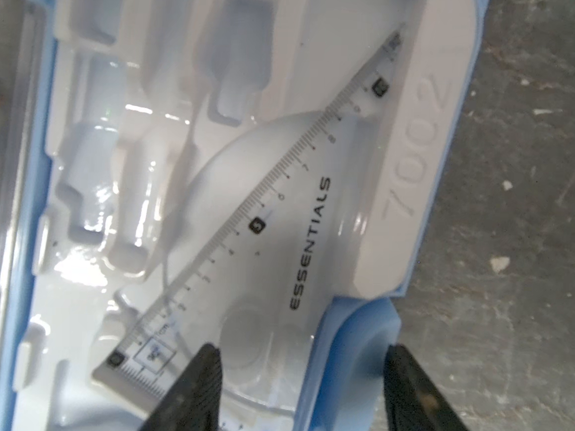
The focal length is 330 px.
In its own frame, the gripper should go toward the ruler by 0.9 centimeters left and 3.5 centimeters up.
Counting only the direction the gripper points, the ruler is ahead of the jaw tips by 1.1 centimeters.
